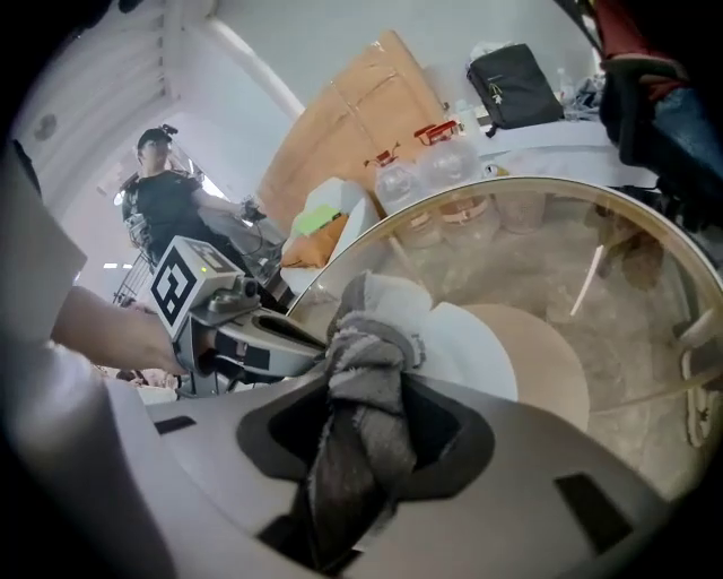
Prompt: Check if the spot at pixel (479, 218) is closer to camera than the spot at pixel (350, 255). Reply YES or NO.
Response: NO

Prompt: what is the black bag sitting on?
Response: a white surface

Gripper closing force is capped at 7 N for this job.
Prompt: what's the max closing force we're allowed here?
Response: The closing force is capped at 7 N.

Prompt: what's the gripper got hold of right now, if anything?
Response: a twisted grey cloth

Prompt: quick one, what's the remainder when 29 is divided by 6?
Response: The remainder is 5, since 6 times 4 is 24.

Prompt: Which has the larger distance to the camera, the bunched grey cloth at (365, 396) or the spot at pixel (402, 163)? Answer in a sentence.
Response: Looking at the bunched grey cloth at (365, 396) and the spot at pixel (402, 163), the one further back is the spot at pixel (402, 163).

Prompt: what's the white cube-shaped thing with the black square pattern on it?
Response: It's a marker cube with a black-and-white fiducial tag, mounted on the other gripper.

